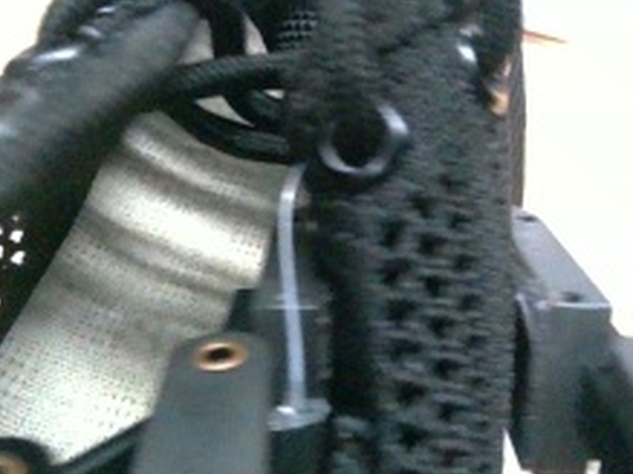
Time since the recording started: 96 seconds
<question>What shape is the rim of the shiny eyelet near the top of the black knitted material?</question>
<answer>The rim of the eyelet is round, like a ring.</answer>
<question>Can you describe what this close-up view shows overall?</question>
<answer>The view is filled by a blurry close-up of black textured material with rows of small holes, next to a pale mesh-like fabric. Dark cords and a strap with a copper-coloured eyelet are nearby, and a dark grey mechanical part sits on the right against a bright background.</answer>
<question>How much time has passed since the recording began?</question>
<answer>96 seconds</answer>
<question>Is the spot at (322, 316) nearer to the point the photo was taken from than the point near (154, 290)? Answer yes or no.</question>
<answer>yes</answer>
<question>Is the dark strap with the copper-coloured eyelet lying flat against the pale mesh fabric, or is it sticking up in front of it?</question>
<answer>The strap appears to stick up in front of the pale mesh fabric.</answer>
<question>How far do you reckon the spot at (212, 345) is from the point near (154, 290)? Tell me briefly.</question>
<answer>3.2 in or so.</answer>
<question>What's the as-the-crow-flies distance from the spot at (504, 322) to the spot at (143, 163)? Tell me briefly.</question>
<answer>Just about 4.3 in.</answer>
